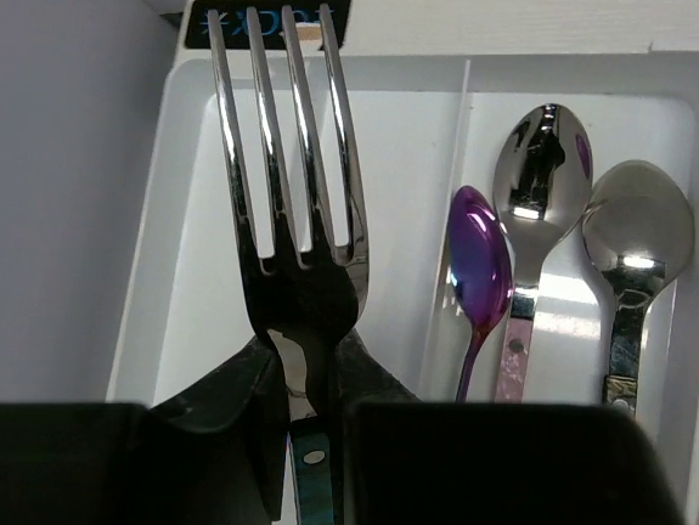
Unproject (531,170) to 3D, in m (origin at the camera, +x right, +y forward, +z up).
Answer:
(0.080, 0.213, 0.040)

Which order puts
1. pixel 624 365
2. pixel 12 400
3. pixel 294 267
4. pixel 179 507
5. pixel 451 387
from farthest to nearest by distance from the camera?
pixel 12 400, pixel 451 387, pixel 624 365, pixel 294 267, pixel 179 507

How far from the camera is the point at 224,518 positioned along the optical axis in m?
0.063

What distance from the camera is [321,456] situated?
0.113 metres

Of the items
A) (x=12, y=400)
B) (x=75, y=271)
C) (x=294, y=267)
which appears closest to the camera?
(x=294, y=267)

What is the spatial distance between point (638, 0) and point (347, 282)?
228 mm

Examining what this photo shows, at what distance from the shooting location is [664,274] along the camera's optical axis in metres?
0.207

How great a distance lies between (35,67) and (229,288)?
162 mm

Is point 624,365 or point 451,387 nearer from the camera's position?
point 624,365

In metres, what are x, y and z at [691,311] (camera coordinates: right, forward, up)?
(0.146, 0.208, -0.021)

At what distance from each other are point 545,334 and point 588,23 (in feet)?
0.509

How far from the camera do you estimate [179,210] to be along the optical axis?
11.08 inches

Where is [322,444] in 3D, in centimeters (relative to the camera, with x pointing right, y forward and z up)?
(-0.6, 11.3, -4.4)

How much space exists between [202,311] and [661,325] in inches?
9.15

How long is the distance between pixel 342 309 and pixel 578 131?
158 mm

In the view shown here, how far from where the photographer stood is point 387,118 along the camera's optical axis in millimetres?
259

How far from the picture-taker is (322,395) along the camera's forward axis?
0.114 m

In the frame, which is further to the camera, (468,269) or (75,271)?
(75,271)

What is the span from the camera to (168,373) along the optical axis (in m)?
0.278

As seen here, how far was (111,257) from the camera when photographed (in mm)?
321

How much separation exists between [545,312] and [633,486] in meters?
0.209

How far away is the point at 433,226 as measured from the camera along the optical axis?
24.5cm

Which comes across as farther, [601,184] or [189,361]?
[189,361]
